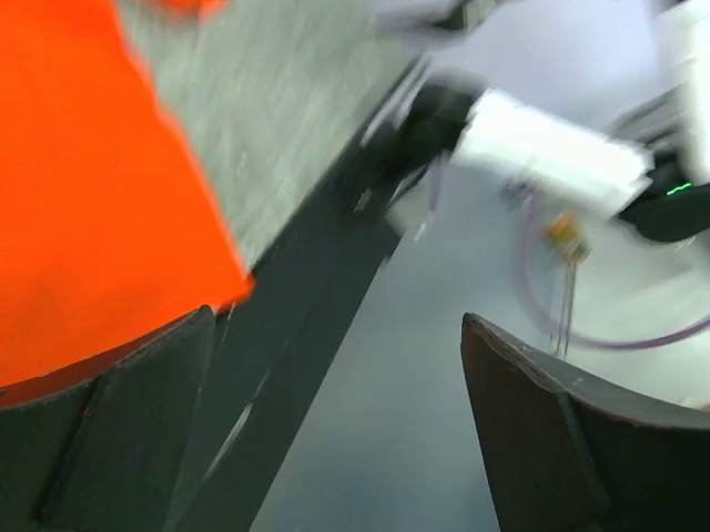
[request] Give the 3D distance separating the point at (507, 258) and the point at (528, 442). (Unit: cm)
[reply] Approx. 72.3 cm.
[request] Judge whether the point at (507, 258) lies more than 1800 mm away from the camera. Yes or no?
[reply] No.
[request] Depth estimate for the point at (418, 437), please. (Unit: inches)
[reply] Approx. 19.7 in.
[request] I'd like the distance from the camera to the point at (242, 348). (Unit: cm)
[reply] Approx. 38.6 cm.
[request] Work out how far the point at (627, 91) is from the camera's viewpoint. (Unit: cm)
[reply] Approx. 68.6 cm.
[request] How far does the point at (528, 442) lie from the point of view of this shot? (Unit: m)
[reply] Approx. 0.090 m.
